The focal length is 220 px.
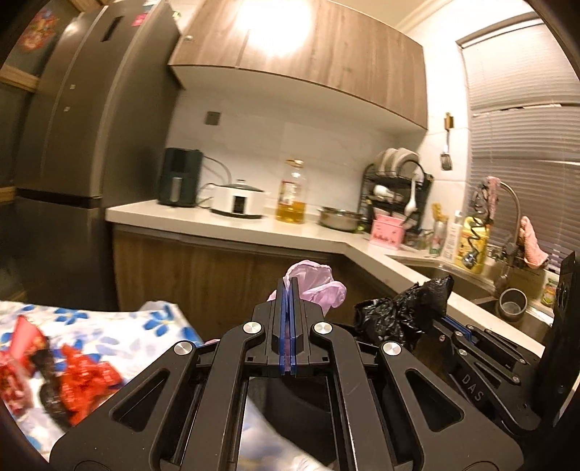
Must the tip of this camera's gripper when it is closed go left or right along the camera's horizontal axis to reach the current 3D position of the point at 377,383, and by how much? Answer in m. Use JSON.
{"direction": "right", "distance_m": 0.033}

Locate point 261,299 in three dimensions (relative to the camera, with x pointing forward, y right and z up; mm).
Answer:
(845, -104, -272)

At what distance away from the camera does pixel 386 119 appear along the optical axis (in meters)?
1.13

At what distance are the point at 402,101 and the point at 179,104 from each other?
4.447ft

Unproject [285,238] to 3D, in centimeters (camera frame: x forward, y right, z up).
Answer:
(80.1, -0.6, -2.6)

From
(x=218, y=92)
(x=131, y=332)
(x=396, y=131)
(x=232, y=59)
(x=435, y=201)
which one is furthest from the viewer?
(x=396, y=131)

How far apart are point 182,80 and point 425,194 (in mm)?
1539

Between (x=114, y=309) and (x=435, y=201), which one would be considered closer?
(x=114, y=309)

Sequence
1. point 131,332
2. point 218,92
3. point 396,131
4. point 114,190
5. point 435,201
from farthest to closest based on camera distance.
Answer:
point 396,131, point 218,92, point 435,201, point 114,190, point 131,332

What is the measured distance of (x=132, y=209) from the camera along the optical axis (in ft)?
2.36

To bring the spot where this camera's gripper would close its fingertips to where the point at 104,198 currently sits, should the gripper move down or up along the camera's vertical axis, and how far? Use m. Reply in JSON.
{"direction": "up", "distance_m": 0.160}

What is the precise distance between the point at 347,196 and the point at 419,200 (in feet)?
1.62

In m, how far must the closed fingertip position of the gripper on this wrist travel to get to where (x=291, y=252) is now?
0.70

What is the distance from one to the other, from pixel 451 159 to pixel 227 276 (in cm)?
123.6

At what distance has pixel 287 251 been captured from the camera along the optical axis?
2.718 ft

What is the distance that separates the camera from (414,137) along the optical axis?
118.4 centimetres

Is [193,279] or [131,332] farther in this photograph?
[193,279]

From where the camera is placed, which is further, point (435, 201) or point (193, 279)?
point (435, 201)

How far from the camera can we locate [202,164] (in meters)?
1.19

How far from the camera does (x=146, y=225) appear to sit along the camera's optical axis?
2.280ft

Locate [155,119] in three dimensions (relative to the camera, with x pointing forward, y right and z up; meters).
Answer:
(0.890, -0.683, 0.577)

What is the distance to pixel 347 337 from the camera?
0.07m

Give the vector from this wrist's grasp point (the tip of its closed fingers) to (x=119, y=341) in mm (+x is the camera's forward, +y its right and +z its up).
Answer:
(153, -312, -171)

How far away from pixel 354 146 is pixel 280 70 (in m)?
0.72

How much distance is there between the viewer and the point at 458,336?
99 mm

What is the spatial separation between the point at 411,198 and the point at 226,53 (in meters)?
1.18

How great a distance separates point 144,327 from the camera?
1.171ft
